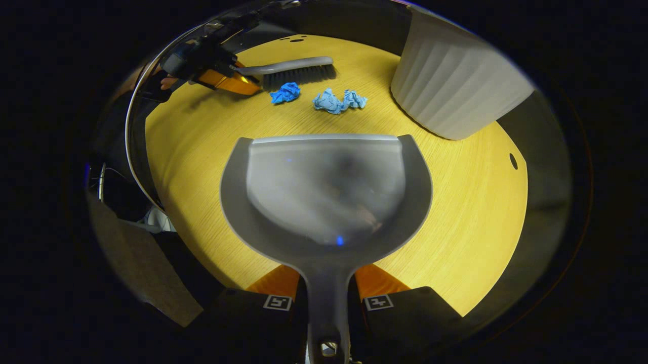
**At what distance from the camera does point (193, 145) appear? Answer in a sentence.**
From where the picture was taken, point (193, 145) is about 0.206 m away.

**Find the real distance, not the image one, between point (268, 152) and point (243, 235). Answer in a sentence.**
Point (243, 235) lies at a distance from point (268, 152) of about 0.104 m.

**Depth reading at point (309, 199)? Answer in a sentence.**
The distance between the lens and point (309, 199) is 0.159 m.

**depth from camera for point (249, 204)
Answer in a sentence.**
Looking through the camera, point (249, 204) is about 0.150 m away.

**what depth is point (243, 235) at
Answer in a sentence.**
The distance between the lens and point (243, 235) is 0.113 m.

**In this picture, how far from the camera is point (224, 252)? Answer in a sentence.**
From where the picture was taken, point (224, 252) is about 0.158 m away.

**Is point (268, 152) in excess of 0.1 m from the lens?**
Yes.

